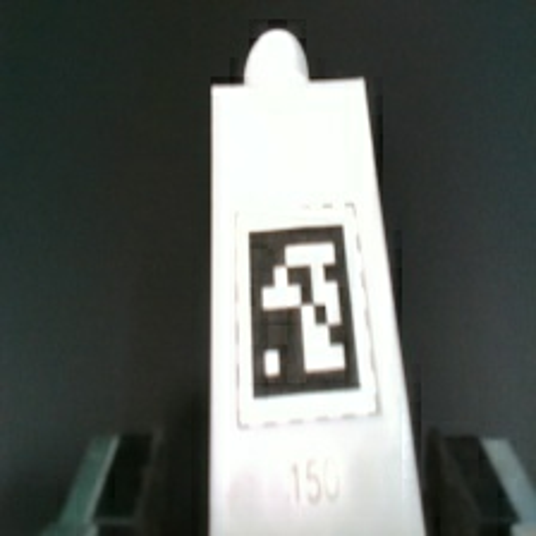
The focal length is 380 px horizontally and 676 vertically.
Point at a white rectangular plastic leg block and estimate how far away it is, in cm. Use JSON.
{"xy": [312, 434], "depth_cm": 6.7}
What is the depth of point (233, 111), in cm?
8.6
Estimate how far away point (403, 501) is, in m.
0.063
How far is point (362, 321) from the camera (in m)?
0.073
